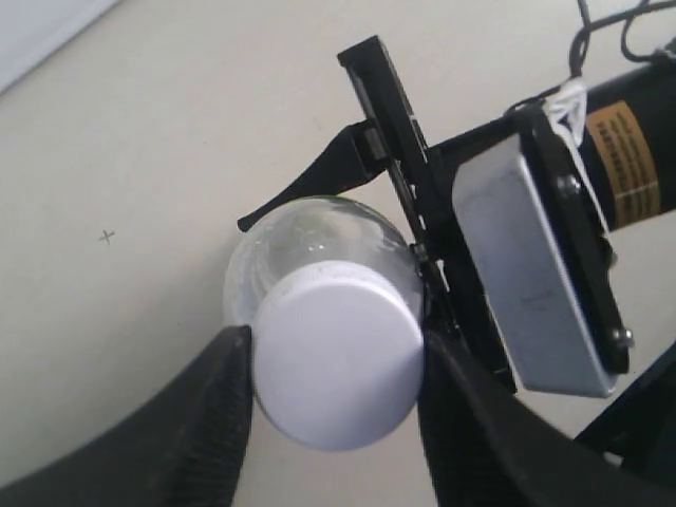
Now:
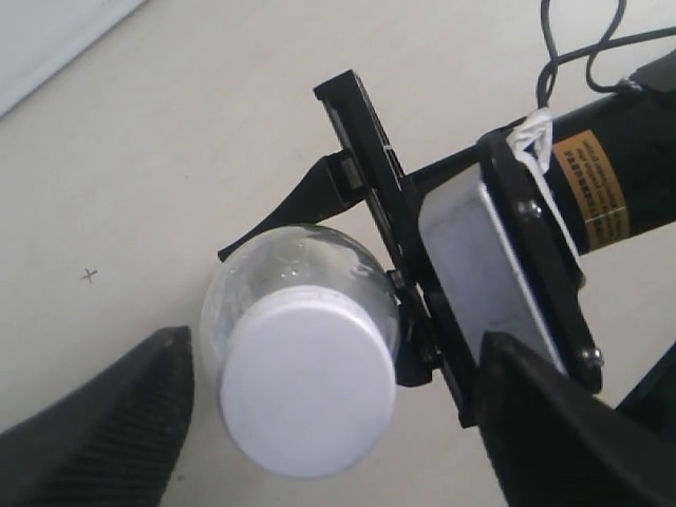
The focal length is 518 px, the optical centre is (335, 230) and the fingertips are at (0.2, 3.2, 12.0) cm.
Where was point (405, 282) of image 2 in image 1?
[428, 256]
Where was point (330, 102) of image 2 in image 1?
[353, 70]
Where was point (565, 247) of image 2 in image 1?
[598, 224]
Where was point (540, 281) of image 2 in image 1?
[576, 259]
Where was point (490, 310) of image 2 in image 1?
[523, 287]
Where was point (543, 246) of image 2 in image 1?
[580, 223]
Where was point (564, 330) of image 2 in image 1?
[597, 309]
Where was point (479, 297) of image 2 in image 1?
[511, 274]
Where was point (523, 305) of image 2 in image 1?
[558, 283]
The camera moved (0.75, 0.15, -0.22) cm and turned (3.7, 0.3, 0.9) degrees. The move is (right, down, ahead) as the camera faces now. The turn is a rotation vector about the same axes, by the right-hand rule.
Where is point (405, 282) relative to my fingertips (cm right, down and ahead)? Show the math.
In image 1: (428, 256)
Lens distortion: small
Without the rotation = (428, 256) rotated by (-3.7, -0.3, -0.9) degrees = (426, 288)
Shift in x = 426 − 405 = 21 px
Pixels from centre = 426 − 335 = 91 px
Depth = (focal length × move right − pixels from centre × move ahead) / shift = (518 × 0.75 − 91 × (-0.22)) / 21 = (388.5 − (-20.02)) / 21 = 408.52 / 21 = 19.5 cm
Right of the camera = (x − centre x) × depth / focal length = (405 − 335) × 19.5 / 518 = 2.6 cm
Down from the camera = (y − centre y) × depth / focal length = (282 − 230) × 19.5 / 518 = 2.0 cm
From the fingertips = (right, down, depth) − fingertips = (2.6, 2.0, 19.5) − (0.2, 3.2, 12.0) = (2.4, -1.2, 7.5) cm
Between the fingers? no
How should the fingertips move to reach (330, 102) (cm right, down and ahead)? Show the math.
In image 1: (353, 70)
Lens distortion: small
Without the rotation = (353, 70) rotated by (-3.7, -0.3, -0.9) degrees = (348, 106)
Shift in x = 348 − 330 = 18 px
Pixels from centre = 348 − 335 = 13 px
Depth = (focal length × move right − pixels from centre × move ahead) / shift = (518 × 0.75 − 13 × (-0.22)) / 18 = (388.5 − (-2.86)) / 18 = 391.36 / 18 = 21.7 cm
Right of the camera = (x − centre x) × depth / focal length = (330 − 335) × 21.7 / 518 = -0.2 cm
Down from the camera = (y − centre y) × depth / focal length = (102 − 230) × 21.7 / 518 = -5.4 cm
From the fingertips = (right, down, depth) − fingertips = (-0.2, -5.4, 21.7) − (0.2, 3.2, 12.0) = (-0.4, -8.6, 9.7) cm
Between the fingers? no
